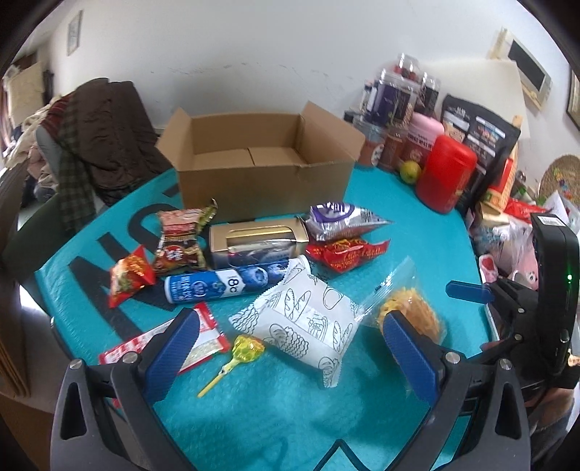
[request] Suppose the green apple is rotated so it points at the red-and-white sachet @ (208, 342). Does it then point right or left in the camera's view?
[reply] Left.
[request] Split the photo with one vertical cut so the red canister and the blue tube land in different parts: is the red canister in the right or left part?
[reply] Right.
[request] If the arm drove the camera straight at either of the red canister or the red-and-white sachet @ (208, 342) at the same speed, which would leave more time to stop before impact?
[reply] The red canister.
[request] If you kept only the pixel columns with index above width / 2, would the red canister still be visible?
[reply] Yes.
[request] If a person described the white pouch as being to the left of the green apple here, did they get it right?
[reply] Yes.
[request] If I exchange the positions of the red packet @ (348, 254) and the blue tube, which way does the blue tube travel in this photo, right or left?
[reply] Right.
